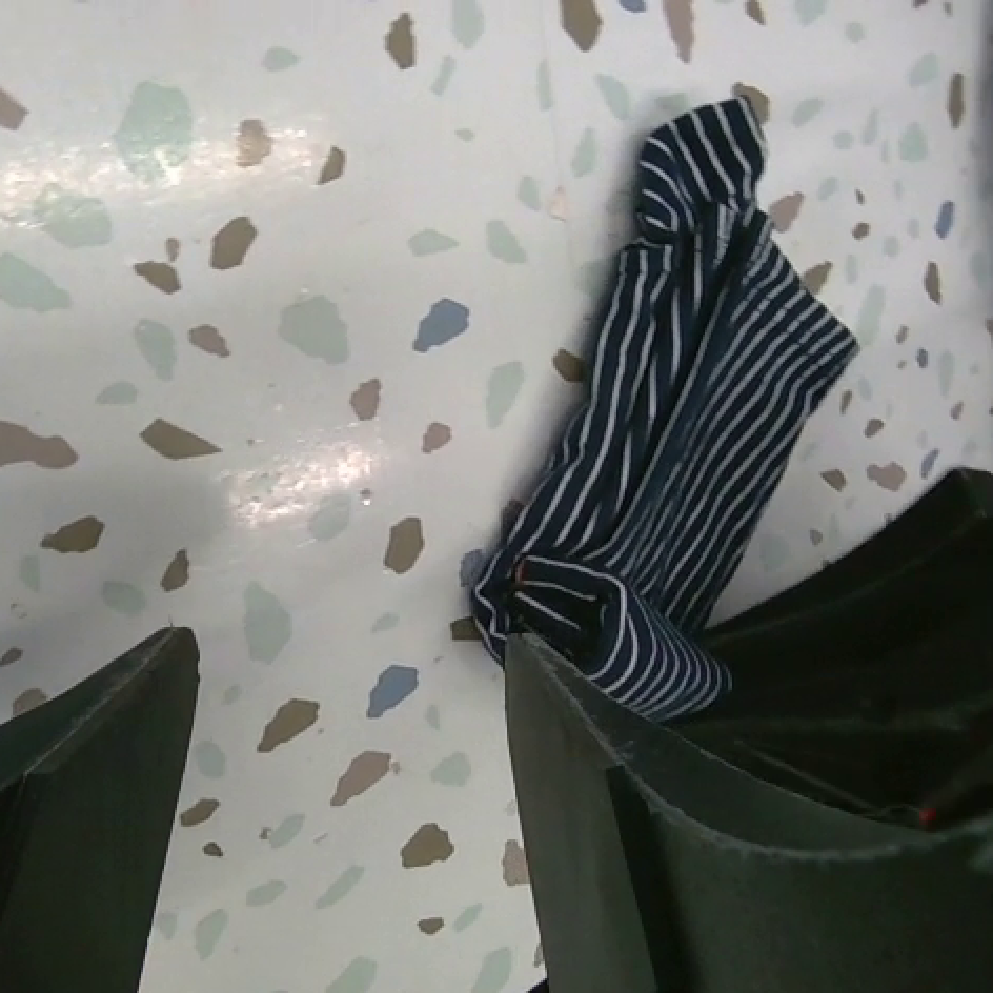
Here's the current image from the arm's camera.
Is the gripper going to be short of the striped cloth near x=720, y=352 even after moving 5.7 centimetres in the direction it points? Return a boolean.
true
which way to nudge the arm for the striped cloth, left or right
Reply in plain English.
The striped cloth? right.
